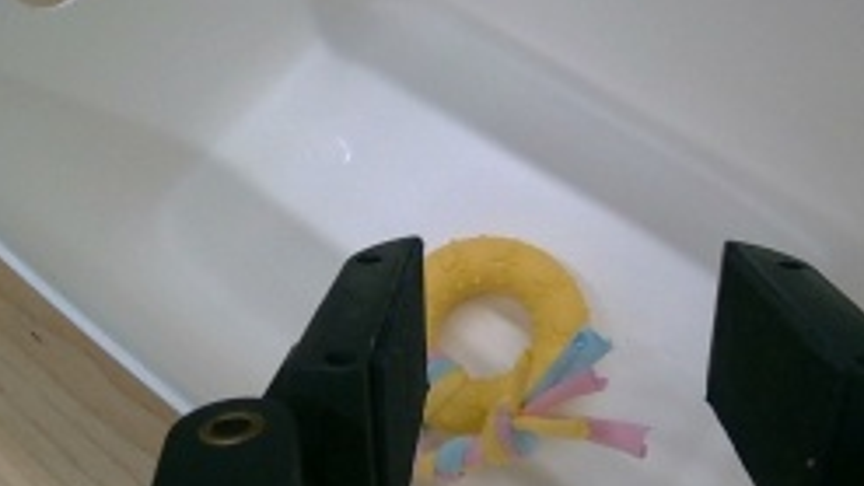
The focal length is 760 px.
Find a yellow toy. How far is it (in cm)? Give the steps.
Pixel: (487, 414)
Endpoints: (531, 246), (531, 449)
Size in the image = 449 − 246 = 203 px
Actual size ≈ 6.9 cm
Distance = focal length × actual size / size in the image = 760 × 6.9 / 203 = 25.8 cm
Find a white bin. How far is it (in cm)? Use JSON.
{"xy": [627, 57], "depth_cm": 27.7}
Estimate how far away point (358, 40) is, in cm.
31.6
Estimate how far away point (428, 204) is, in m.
0.289
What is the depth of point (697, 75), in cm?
26.1
